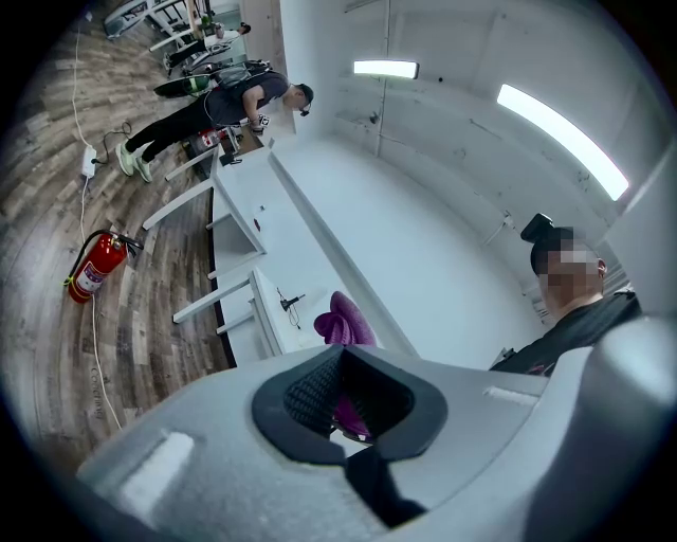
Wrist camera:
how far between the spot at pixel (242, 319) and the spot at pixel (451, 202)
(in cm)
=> 264.9 cm
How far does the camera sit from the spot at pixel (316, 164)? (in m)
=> 2.303 m
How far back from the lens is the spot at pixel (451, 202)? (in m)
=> 1.708 m
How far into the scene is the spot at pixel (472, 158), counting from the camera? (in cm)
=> 131.0 cm
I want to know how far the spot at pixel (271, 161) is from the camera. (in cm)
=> 277.1 cm
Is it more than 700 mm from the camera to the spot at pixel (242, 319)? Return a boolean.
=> true
